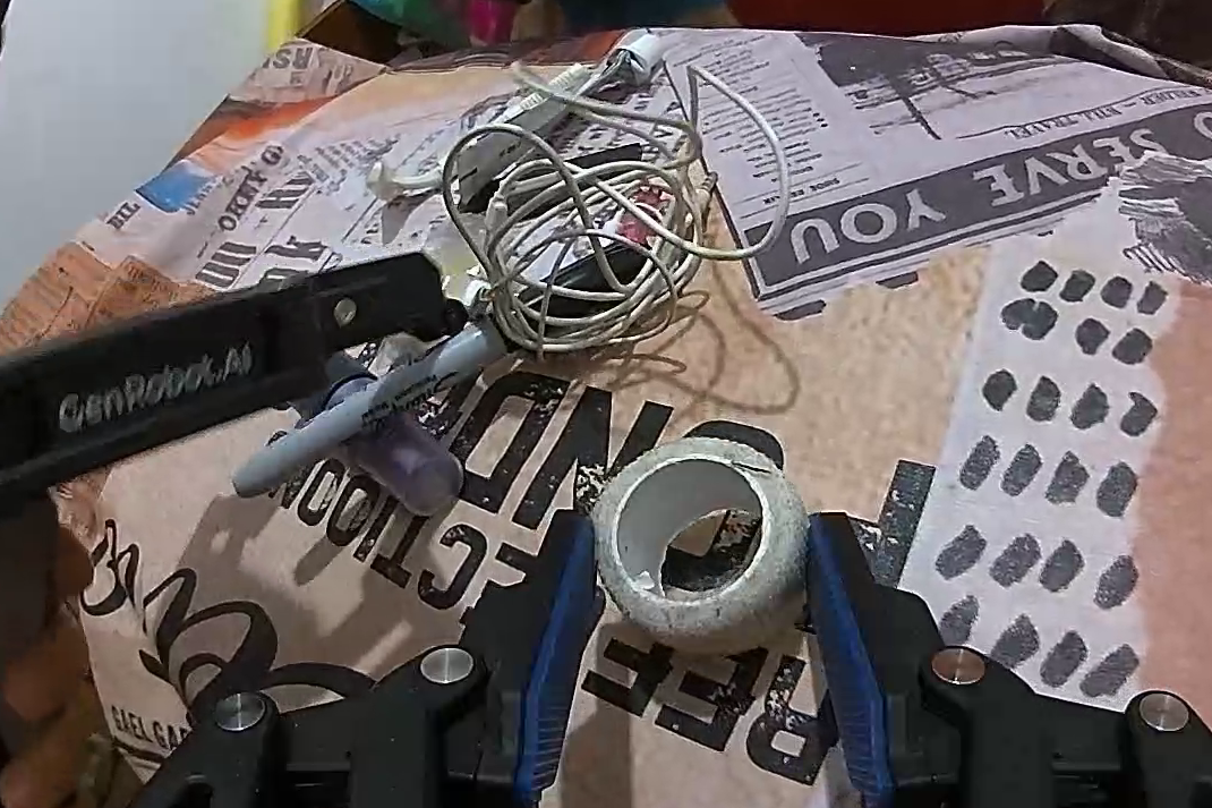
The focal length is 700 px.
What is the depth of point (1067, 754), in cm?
6.2
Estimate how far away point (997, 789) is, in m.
0.054
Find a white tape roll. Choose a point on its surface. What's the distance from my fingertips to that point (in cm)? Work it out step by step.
Where the fingertips would meet: pixel (696, 555), depth ≈ 12.9 cm
White tape roll: pixel (690, 479), depth ≈ 12.3 cm
Forward = object depth - fingertip depth = 12.3 - 12.9 = -0.6 cm
Right of the fingertips ≈ -0.1 cm
Down from the fingertips ≈ -1.6 cm
Straight-line distance = √(forward² + right² + down²) = √((-0.6)² + (-0.1)² + (-1.6)²) = 1.7 cm
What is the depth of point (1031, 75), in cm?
20.3
